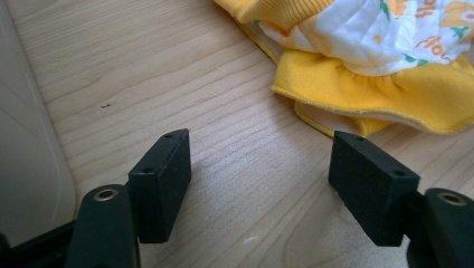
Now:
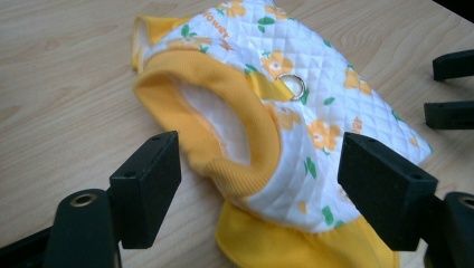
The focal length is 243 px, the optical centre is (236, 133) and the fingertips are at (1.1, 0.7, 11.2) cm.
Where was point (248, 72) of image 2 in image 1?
out of view
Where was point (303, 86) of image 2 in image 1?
out of view
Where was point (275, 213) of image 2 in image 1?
[349, 35]
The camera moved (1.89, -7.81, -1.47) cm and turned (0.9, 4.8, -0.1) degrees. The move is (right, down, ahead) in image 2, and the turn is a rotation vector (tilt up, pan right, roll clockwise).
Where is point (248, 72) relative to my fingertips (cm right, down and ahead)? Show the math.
Match in image 1: out of view, so can't triangulate
Depth by eye ~ 15.3 cm
Right of the camera = (x - centre x) * depth / focal length = (248 - 236) * 15.3 / 243 = 0.8 cm
Down from the camera = (y - centre y) * depth / focal length = (72 - 133) * 15.3 / 243 = -3.8 cm
From the fingertips = (right, down, depth) - fingertips = (0.8, -3.8, 15.3) - (1.1, 0.7, 11.2) = (-0.3, -4.5, 4.1) cm
Is that point where the fingertips would close? no
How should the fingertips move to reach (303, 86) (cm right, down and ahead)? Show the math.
Match in image 1: out of view, so can't triangulate
Depth by eye ~ 18.7 cm
Right of the camera = (x - centre x) * depth / focal length = (303 - 236) * 18.7 / 243 = 5.2 cm
Down from the camera = (y - centre y) * depth / focal length = (86 - 133) * 18.7 / 243 = -3.6 cm
From the fingertips = (right, down, depth) - fingertips = (5.2, -3.6, 18.7) - (1.1, 0.7, 11.2) = (4.1, -4.3, 7.5) cm
Is that point where the fingertips would close? no
